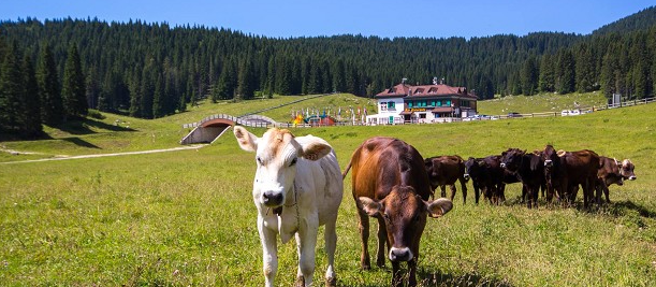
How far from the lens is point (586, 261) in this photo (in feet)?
25.8

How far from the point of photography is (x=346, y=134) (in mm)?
55441

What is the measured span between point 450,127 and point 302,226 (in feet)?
166

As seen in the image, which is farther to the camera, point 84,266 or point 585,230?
point 585,230

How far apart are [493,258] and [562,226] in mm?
4132

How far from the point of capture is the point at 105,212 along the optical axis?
11973 mm

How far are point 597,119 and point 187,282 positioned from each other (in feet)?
175

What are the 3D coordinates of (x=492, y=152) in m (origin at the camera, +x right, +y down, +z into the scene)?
(13.00, 0.68, 35.75)

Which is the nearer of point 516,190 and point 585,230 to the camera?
point 585,230

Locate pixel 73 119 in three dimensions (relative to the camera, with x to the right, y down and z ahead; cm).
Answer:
(-4406, -408, 7882)

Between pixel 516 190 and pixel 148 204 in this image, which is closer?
pixel 148 204

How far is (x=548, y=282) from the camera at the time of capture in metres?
6.63

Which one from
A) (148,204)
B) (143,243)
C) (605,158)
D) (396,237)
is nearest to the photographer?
(396,237)

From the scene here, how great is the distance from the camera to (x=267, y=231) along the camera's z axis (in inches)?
220

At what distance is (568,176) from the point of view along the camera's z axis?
16034 millimetres

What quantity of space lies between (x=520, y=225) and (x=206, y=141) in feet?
206

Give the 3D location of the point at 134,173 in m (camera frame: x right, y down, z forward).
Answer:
(-12.03, 1.88, 28.27)

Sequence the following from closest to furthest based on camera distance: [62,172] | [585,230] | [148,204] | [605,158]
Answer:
[585,230] < [148,204] < [605,158] < [62,172]

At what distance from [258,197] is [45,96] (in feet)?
261

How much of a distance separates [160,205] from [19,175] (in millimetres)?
20795

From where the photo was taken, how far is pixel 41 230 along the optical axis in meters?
9.71

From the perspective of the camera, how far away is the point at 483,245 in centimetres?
887

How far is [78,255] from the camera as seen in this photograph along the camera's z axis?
7729 mm
